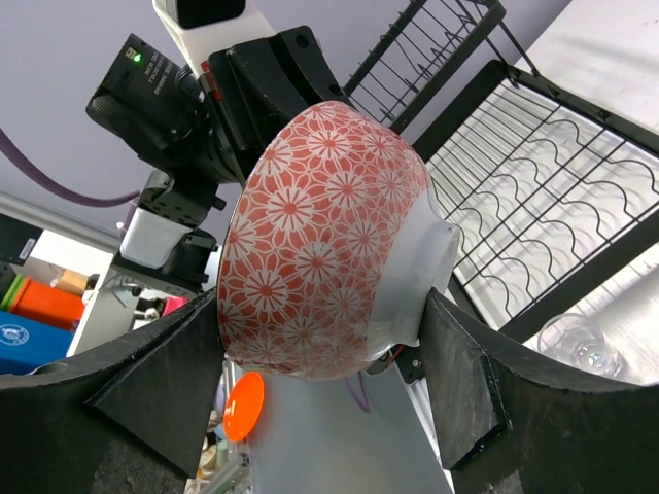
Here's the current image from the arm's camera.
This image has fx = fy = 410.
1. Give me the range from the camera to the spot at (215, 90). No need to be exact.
Roughly 22 cm.
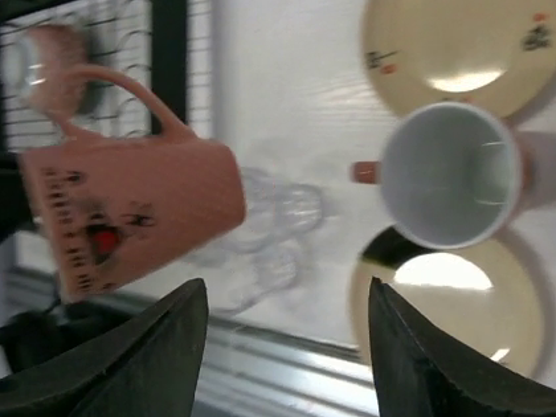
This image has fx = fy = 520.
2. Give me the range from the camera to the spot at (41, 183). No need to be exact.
Roughly 21 cm.
